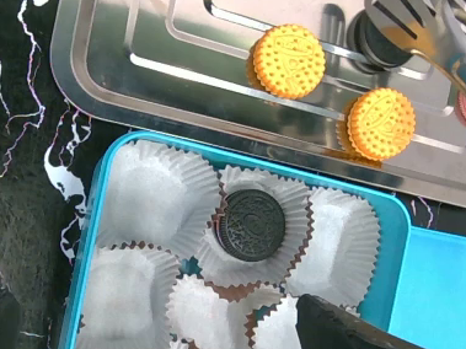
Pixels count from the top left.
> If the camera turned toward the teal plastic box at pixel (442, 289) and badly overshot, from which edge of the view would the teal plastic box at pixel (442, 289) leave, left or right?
Left.
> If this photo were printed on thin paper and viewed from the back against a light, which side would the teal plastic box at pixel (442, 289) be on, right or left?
Left.
